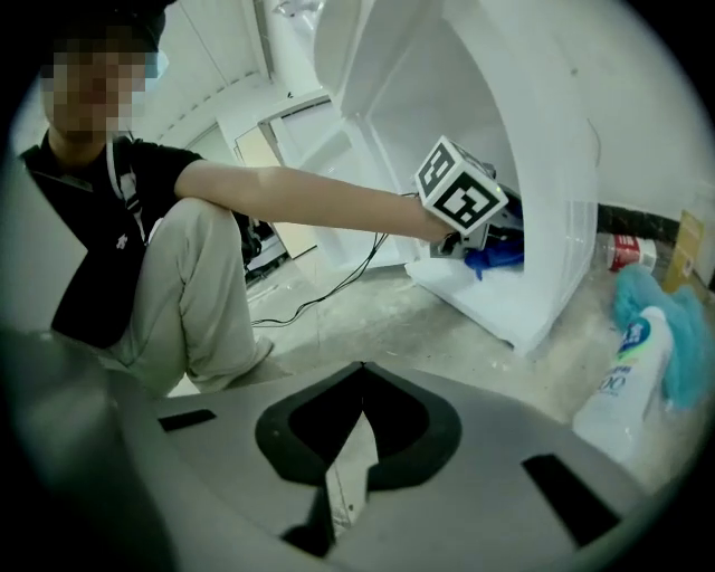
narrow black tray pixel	not found
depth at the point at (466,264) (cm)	24.9
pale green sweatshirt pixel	pale green sweatshirt not found
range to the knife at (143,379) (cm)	no knife in this image
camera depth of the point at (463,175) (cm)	13.3
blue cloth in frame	true
